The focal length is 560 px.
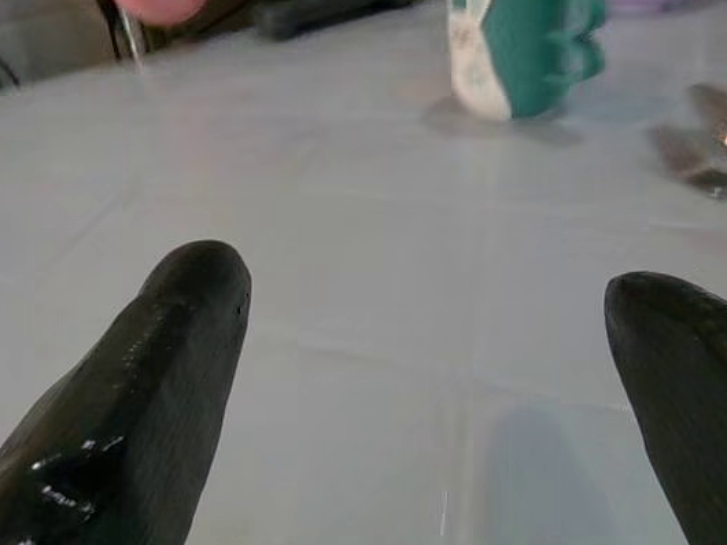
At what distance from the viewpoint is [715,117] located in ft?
0.892

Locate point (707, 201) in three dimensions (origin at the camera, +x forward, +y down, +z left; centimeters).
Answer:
(24.0, -3.2, -15.5)

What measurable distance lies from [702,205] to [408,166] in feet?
0.486

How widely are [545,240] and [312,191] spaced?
0.423 feet

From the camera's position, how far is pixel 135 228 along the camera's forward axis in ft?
0.981

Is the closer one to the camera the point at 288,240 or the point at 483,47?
the point at 288,240

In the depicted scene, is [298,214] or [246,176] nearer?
[298,214]

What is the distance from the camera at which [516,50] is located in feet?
0.978

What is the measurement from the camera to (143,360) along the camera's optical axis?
0.067 meters

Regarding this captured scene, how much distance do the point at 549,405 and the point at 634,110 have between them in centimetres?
24.0

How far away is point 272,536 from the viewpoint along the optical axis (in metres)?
0.148

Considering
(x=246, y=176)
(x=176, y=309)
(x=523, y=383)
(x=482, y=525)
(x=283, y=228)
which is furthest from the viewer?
(x=246, y=176)

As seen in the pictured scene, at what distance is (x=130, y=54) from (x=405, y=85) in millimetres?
388

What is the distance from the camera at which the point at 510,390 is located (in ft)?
0.571

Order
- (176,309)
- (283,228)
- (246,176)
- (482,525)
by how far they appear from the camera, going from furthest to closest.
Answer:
(246,176) → (283,228) → (482,525) → (176,309)

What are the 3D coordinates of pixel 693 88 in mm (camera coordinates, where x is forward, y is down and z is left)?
(286, -99, -178)

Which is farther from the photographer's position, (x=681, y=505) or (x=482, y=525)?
(x=482, y=525)

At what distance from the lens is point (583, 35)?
0.282m

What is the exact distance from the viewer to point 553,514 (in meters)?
0.141

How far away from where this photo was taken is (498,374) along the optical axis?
0.591 ft

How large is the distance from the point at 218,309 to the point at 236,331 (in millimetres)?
13

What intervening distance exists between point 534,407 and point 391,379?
46 millimetres

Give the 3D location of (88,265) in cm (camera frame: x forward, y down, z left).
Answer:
(27.5, -0.4, 13.4)
